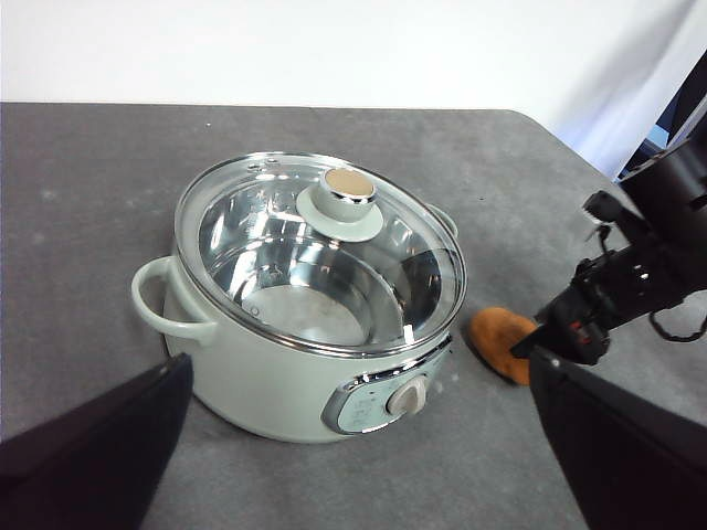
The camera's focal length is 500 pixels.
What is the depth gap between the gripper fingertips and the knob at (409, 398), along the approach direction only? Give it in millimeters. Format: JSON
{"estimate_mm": 205}
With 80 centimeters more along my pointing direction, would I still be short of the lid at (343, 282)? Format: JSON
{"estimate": false}
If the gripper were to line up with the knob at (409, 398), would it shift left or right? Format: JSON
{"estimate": "right"}
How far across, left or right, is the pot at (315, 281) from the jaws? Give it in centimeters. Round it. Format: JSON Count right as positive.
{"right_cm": -5}
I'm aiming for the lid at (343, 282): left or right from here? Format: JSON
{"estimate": "left"}
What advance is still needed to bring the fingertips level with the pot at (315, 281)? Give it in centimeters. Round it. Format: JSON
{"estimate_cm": 38}
